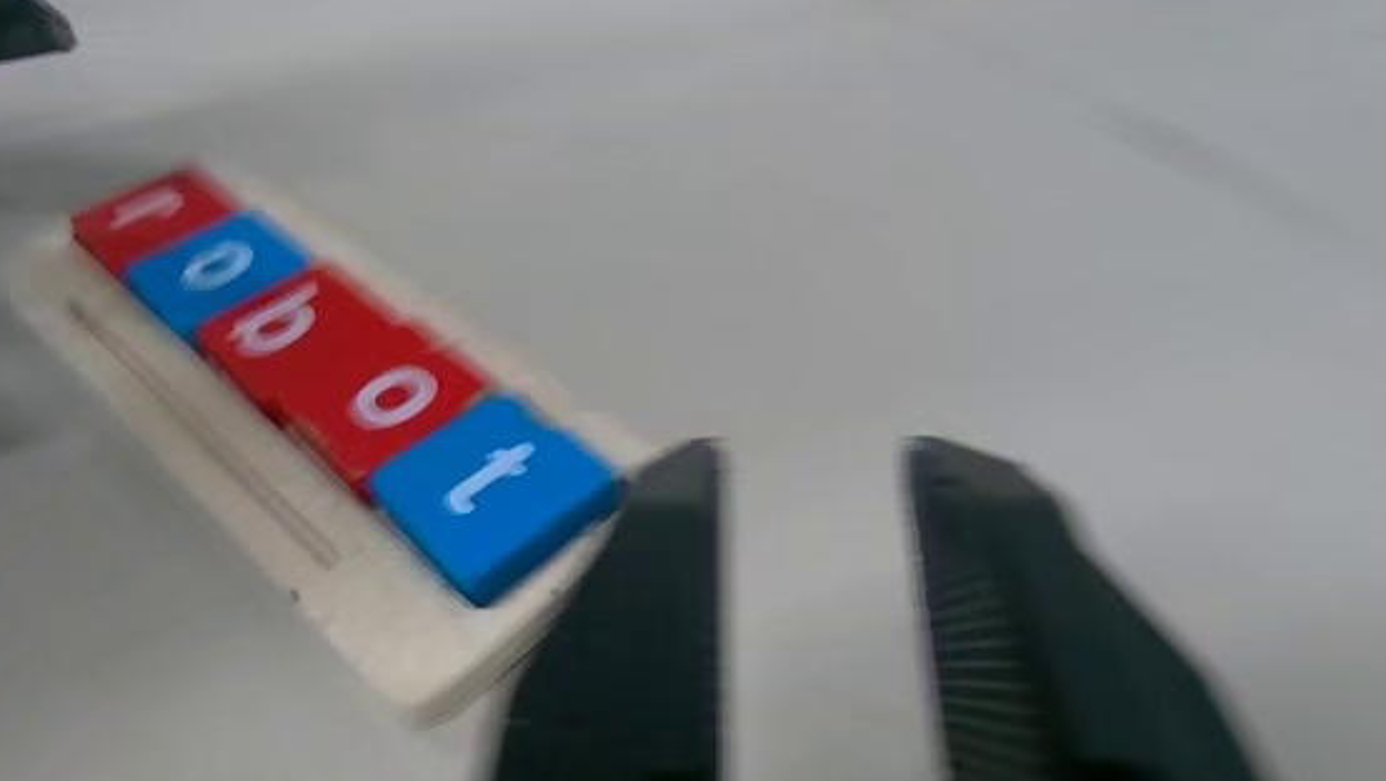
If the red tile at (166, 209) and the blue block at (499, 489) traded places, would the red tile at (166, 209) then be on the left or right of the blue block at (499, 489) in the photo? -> Right.
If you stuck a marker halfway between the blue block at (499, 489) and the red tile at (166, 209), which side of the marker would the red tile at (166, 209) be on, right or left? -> Left.
